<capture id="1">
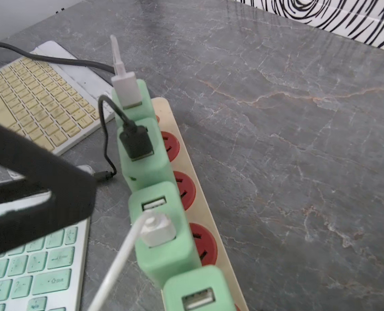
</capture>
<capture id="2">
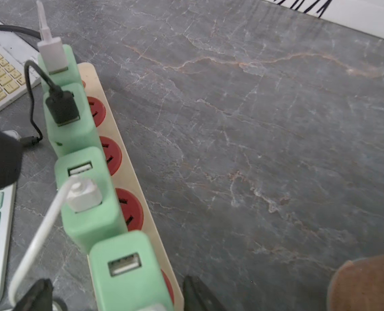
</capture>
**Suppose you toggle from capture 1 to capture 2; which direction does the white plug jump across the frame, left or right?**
left

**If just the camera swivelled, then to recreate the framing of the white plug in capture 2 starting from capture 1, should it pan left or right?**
right

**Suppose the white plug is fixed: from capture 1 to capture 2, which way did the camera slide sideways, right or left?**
right

